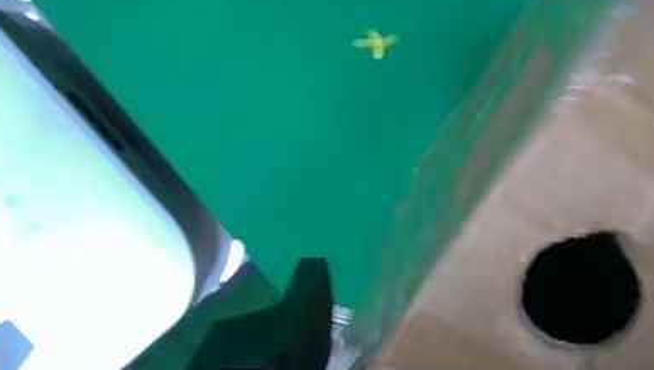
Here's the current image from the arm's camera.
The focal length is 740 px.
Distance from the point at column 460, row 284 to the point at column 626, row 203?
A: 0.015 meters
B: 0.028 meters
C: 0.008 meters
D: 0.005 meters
B: 0.028 meters
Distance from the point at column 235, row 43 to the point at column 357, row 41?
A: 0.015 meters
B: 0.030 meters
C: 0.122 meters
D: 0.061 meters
D: 0.061 meters
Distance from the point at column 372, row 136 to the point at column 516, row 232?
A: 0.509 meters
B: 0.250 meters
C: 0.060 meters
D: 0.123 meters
B: 0.250 meters
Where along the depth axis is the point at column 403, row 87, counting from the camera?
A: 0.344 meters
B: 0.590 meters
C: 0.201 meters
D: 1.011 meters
A: 0.344 meters
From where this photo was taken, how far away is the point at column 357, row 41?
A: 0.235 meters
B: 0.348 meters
B: 0.348 meters
